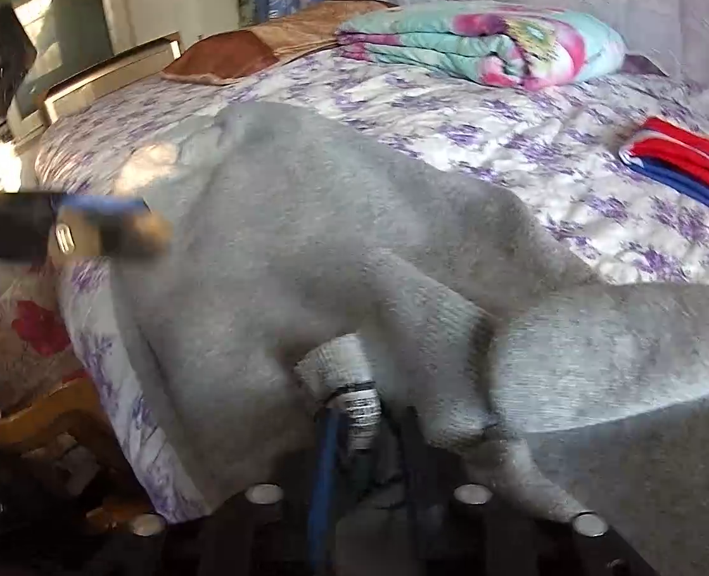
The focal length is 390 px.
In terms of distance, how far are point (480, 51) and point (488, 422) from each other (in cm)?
55.7

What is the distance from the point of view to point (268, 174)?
0.773 feet

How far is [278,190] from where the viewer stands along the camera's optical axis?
0.742 feet

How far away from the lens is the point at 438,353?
11.6cm

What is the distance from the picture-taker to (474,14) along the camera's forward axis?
0.47 m

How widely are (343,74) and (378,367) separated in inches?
21.93

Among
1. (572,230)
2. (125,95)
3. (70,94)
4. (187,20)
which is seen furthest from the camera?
(187,20)

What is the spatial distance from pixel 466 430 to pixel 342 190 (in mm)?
158

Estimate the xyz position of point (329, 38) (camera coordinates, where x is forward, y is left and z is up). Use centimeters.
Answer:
(71.5, 5.9, 53.9)

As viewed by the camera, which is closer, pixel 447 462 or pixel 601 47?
pixel 447 462

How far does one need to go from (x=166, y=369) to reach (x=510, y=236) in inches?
6.91

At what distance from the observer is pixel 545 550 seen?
57 mm

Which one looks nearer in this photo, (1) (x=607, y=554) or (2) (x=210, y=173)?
(1) (x=607, y=554)

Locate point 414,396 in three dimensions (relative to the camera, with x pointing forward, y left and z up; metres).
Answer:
(0.114, -0.018, -0.032)

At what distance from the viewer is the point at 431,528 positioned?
6.4 centimetres

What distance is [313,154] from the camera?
240mm

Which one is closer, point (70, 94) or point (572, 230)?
point (572, 230)

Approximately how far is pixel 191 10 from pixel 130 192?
1621 mm

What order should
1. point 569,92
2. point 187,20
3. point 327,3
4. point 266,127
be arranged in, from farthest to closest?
point 187,20
point 327,3
point 569,92
point 266,127

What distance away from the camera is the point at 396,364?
120 millimetres

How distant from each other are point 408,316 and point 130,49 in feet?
5.79

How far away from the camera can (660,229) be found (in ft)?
0.76

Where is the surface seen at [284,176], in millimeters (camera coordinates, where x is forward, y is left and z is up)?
(233, 44, 69)
